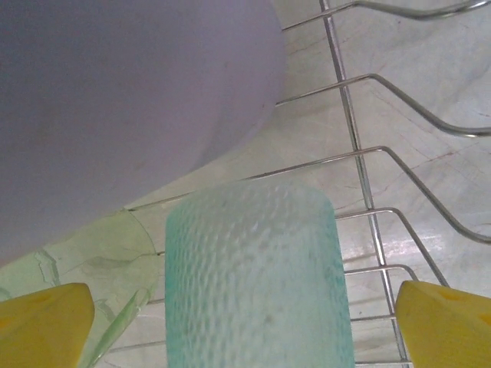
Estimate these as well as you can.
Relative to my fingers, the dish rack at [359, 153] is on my right.
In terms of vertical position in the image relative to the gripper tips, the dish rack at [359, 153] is further up.
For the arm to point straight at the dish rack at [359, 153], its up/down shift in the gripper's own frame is 1.6 centimetres up.
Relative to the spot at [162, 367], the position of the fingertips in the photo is higher.
